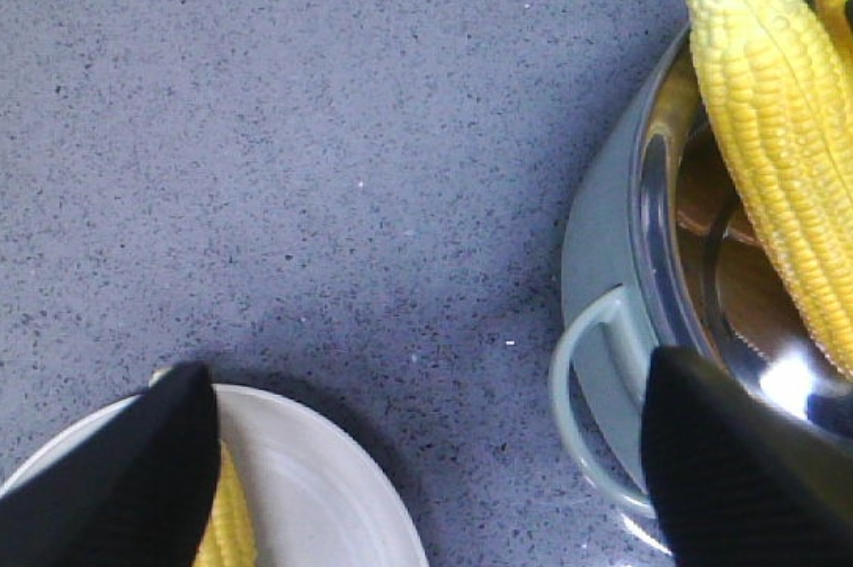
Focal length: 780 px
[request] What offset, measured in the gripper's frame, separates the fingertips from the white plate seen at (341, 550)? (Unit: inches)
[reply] Left: 1.4 in, down: 7.3 in, forward: 6.2 in.
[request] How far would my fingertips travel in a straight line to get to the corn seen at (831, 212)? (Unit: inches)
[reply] Approximately 7.6 in.
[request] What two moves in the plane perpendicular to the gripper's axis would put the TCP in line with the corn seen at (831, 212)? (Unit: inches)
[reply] Right: 5.3 in, down: 0.9 in.
